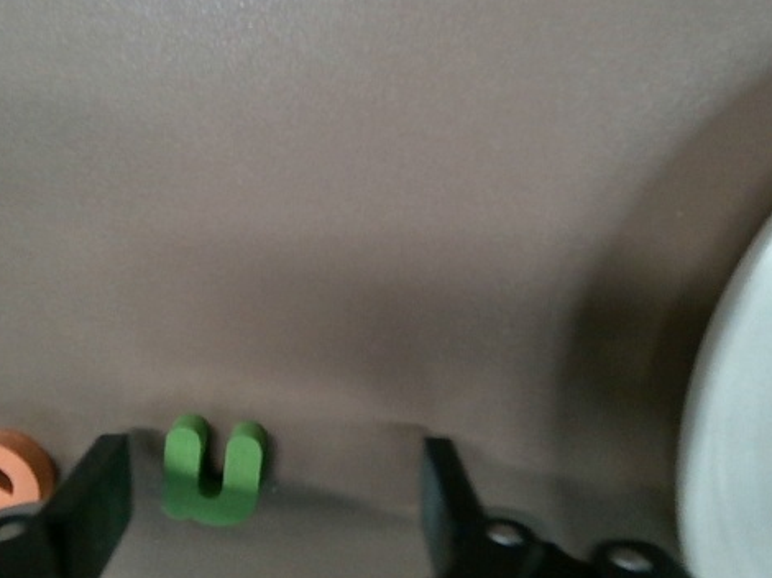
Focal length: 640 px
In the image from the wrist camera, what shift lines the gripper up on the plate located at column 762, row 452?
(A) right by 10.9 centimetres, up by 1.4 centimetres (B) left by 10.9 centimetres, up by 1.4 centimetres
A

